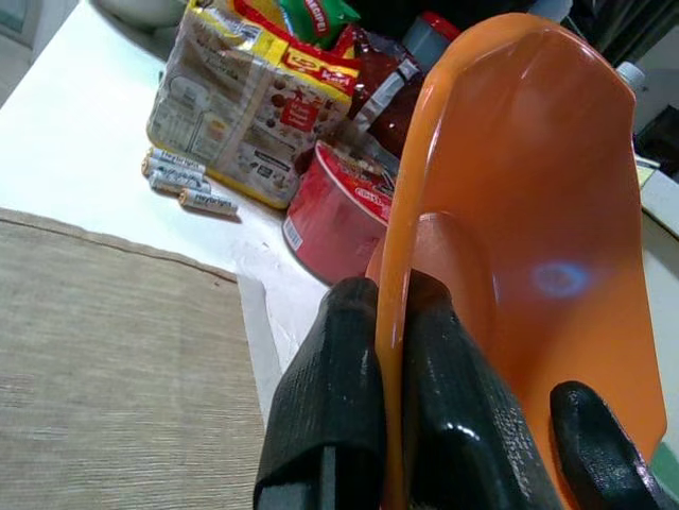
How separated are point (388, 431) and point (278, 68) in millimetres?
339

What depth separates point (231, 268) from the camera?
0.327m

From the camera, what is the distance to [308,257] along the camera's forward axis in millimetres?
379

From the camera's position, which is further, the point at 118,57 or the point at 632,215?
the point at 118,57

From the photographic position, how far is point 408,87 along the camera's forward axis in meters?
0.426

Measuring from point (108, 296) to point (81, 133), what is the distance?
0.170m

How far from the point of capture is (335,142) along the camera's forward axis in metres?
0.400

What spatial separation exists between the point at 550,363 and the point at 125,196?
29.6cm

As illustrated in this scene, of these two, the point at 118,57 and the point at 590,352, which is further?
the point at 118,57

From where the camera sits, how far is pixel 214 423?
0.736 feet

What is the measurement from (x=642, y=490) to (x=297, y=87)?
330mm

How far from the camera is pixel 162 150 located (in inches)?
15.11

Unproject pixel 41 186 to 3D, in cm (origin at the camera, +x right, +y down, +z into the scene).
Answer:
(-19.1, -4.4, 27.3)

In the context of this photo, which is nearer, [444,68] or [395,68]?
[444,68]

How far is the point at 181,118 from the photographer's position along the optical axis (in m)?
0.367

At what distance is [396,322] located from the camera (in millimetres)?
67

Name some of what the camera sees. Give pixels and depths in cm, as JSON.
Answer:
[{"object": "red tub", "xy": [340, 207], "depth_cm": 34.4}]

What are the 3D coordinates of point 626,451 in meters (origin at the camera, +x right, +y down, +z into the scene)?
(0.108, 0.074, 0.163)
